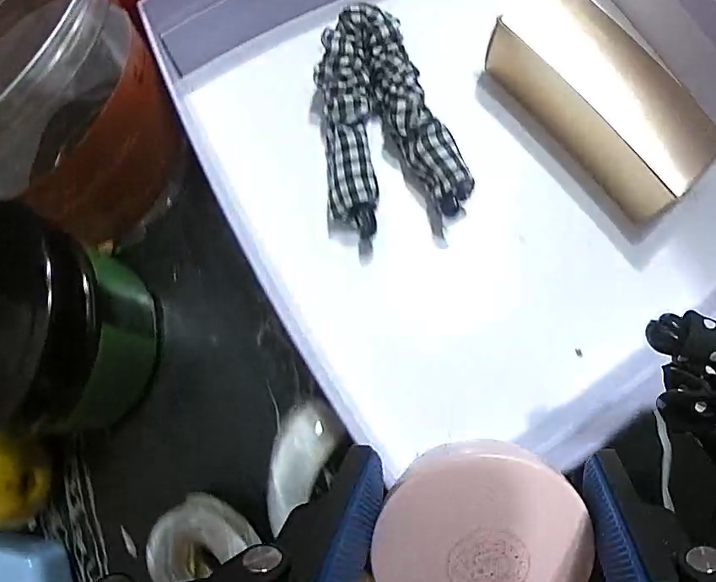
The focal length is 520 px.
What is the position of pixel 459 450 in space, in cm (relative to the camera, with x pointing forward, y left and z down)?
(10.5, -2.1, 3.4)

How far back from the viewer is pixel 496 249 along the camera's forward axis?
0.20m

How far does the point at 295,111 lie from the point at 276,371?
4.24 inches

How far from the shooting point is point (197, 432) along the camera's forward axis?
19.3 centimetres

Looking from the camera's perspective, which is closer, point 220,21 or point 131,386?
point 131,386

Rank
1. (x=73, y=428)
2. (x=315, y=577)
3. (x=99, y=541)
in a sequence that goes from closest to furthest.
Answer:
(x=315, y=577) → (x=73, y=428) → (x=99, y=541)

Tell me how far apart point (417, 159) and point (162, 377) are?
0.13 metres

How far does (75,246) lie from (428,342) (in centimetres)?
13.0

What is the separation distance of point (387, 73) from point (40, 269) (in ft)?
0.47

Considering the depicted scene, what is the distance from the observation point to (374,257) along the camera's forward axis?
19.8 cm

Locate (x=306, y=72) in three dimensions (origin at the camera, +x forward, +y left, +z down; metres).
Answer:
(0.217, 0.027, -0.096)

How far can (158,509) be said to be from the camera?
0.616ft

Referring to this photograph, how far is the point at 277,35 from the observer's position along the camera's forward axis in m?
0.22

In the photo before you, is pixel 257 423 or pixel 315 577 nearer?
pixel 315 577

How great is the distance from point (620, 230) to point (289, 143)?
0.14 metres

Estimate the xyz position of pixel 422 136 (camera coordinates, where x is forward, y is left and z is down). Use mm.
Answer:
(187, -23, -58)

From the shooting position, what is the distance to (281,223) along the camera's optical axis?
7.99 inches

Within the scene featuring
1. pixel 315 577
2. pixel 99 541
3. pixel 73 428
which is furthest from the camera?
pixel 99 541

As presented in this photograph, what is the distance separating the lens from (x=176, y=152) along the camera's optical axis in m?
0.20

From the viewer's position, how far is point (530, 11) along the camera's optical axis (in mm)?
178

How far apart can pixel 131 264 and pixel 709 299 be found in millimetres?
250

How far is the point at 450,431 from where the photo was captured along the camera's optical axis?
0.18m
